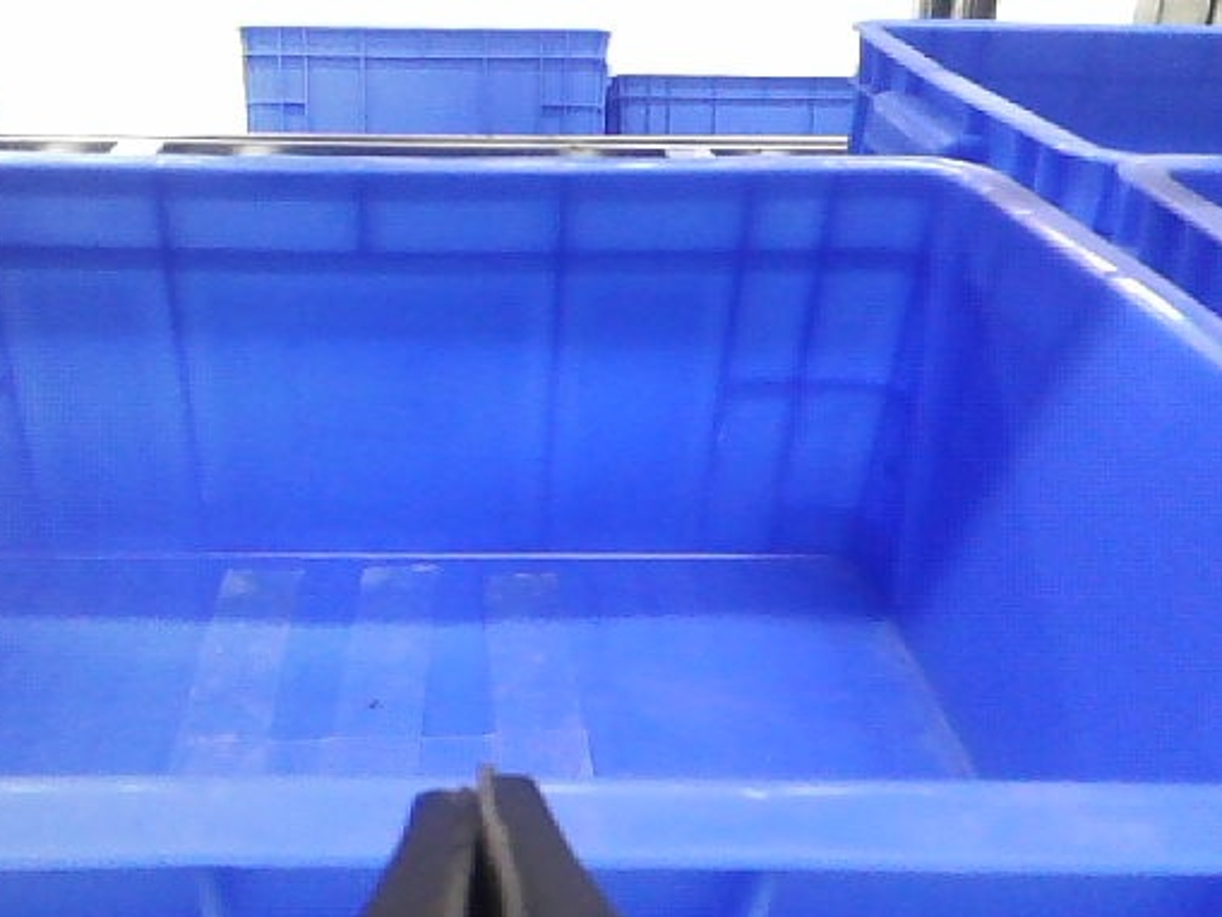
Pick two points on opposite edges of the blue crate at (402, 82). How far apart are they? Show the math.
Physical size ≈ 43.3 cm
Opposite edges: (246, 80), (606, 80)
Apparent size = 606 - 246 = 360 px
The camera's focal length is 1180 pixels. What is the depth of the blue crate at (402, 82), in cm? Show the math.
Depth = focal length · physical size / apparent size = 1180 · 43.3 / 360 = 141.9 cm
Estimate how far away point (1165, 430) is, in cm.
28.9
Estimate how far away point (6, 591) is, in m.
0.465
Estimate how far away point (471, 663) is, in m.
0.431
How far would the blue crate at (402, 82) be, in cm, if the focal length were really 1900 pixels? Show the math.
Depth = focal length · physical size / apparent size = 1900 · 43.3 / 360 = 228.5 cm
